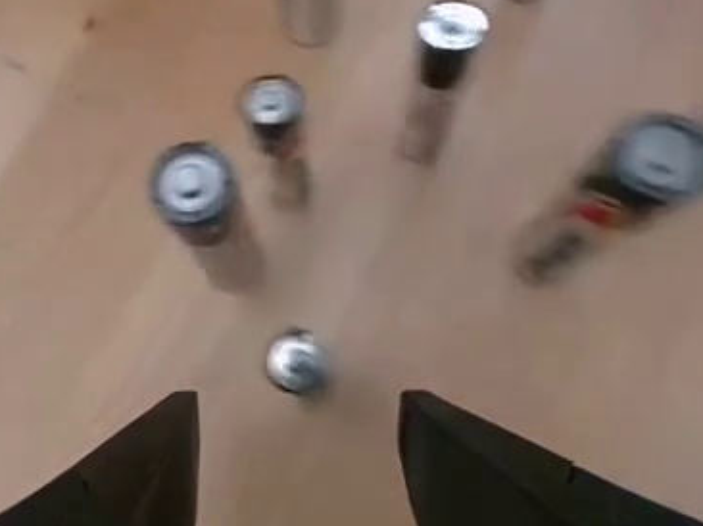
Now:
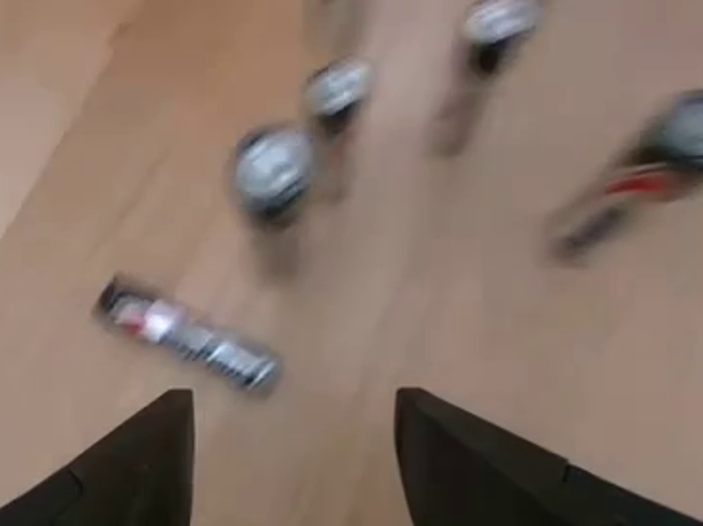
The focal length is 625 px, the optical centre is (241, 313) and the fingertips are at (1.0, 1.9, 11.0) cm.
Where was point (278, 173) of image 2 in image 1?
[195, 195]
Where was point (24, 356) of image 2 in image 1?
out of view
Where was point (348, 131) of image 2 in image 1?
[298, 137]
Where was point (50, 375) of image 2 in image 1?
[12, 368]
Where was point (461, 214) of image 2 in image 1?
[428, 223]
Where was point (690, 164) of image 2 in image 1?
[642, 195]
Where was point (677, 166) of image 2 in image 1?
[628, 197]
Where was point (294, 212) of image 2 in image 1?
[225, 227]
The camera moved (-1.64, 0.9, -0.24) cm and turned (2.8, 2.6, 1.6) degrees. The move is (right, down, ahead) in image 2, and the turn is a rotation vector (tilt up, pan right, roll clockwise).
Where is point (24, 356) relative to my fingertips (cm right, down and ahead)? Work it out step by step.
Match in image 1: out of view, so can't triangulate
Depth ~ 14.8 cm
Right of the camera = (x - centre x) * depth / focal length = (24 - 241) * 14.8 / 625 = -5.1 cm
Down from the camera = (y - centre y) * depth / focal length = (356 - 313) * 14.8 / 625 = 1.0 cm
Offset = (right, down, depth) - fingertips = (-5.1, 1.0, 14.8) - (1.0, 1.9, 11.0) = (-6.1, -0.9, 3.8) cm
Would closing now pinch that exact spot? no
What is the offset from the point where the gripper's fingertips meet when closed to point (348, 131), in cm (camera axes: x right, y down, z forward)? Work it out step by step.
Match in image 1: (298, 137)
Lens distortion: small
Corrected for the turn = (298, 137) rotated by (-2.8, -2.6, -1.6) degrees = (265, 169)
Parallax in x = 265 - 348 = -83 px
Pixels from centre = 265 - 241 = 24 px
Depth = (focal length * move right - pixels from centre * move ahead) / parallax = (625 * (-1.64) - 24 * (-0.24)) / (-83) = (-1025 - (-5.76)) / (-83) = -1019.24 / (-83) = 12.3 cm
Right of the camera = (x - centre x) * depth / focal length = (348 - 241) * 12.3 / 625 = 2.1 cm
Down from the camera = (y - centre y) * depth / focal length = (131 - 313) * 12.3 / 625 = -3.6 cm
Offset = (right, down, depth) - fingertips = (2.1, -3.6, 12.3) - (1.0, 1.9, 11.0) = (1.1, -5.5, 1.3) cm
Would closing now pinch that exact spot? no
